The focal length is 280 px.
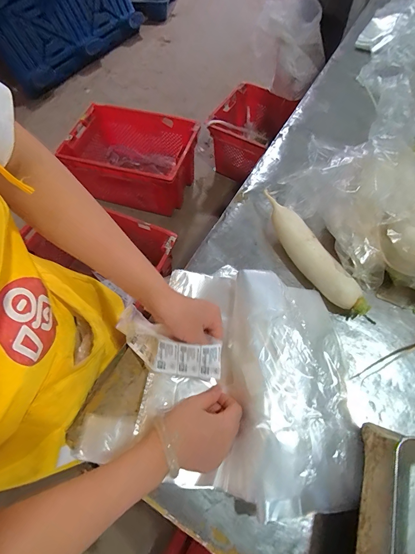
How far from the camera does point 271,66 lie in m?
1.506

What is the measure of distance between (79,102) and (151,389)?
266.3 cm

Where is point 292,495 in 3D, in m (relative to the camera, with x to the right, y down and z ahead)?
(0.099, 0.254, 0.332)

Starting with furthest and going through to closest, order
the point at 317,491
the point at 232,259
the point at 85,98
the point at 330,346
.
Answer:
the point at 85,98, the point at 232,259, the point at 330,346, the point at 317,491

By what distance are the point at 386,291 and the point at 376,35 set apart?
2.947ft

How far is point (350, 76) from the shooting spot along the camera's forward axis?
34.09 inches

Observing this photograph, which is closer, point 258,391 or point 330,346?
point 258,391

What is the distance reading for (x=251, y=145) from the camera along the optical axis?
1.535 m

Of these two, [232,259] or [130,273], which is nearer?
[130,273]

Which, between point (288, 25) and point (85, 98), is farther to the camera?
point (85, 98)

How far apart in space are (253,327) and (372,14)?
1.202 m

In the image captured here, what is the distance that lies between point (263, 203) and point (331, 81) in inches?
21.81

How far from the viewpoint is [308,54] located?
1442 millimetres

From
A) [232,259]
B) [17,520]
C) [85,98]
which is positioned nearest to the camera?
[17,520]

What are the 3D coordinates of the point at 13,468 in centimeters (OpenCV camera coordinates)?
(-24.9, 24.5, 36.5)

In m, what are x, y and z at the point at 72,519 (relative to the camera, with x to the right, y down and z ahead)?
(-0.131, 0.234, 0.275)

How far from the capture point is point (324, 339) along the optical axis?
0.451 m

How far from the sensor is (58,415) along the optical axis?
0.397 meters

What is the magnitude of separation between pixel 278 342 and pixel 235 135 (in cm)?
143.0

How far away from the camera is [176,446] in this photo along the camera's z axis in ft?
1.093

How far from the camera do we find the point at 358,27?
0.998m

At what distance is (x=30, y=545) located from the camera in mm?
251

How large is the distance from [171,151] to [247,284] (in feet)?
4.973
